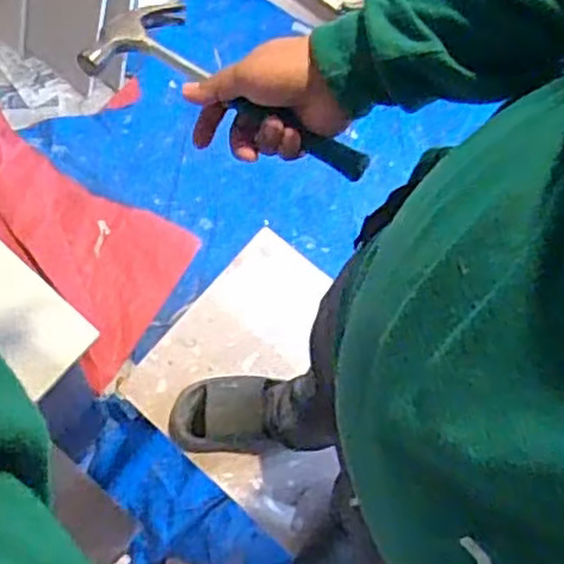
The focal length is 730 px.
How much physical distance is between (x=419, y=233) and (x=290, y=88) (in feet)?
0.715

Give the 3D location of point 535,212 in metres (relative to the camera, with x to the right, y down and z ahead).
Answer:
(0.102, -0.029, 0.313)

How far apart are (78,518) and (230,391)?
639 millimetres

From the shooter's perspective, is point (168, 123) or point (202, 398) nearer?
point (202, 398)

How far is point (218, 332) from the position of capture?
1.360 metres

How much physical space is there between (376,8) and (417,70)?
0.166 feet

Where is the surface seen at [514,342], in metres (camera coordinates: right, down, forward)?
(0.086, 0.022, 0.294)

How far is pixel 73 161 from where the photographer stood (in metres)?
1.937

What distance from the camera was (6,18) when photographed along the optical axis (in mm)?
1776

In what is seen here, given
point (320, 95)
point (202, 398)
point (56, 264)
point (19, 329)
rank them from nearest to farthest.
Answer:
point (320, 95) → point (19, 329) → point (202, 398) → point (56, 264)

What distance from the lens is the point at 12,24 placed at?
5.932 feet

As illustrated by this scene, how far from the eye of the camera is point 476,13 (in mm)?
476

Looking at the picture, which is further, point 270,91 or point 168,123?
point 168,123

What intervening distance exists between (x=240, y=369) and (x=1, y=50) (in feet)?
4.151

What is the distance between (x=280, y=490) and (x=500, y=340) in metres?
1.063

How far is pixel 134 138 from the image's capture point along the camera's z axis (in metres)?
1.975

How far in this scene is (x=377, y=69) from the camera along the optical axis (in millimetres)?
503

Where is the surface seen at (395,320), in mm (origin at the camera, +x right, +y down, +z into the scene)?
(50, 16, 347)

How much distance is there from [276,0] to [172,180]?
642 millimetres

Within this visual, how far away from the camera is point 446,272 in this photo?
33.4 centimetres

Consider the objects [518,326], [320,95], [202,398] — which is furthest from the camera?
[202,398]

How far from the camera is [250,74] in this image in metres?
0.542
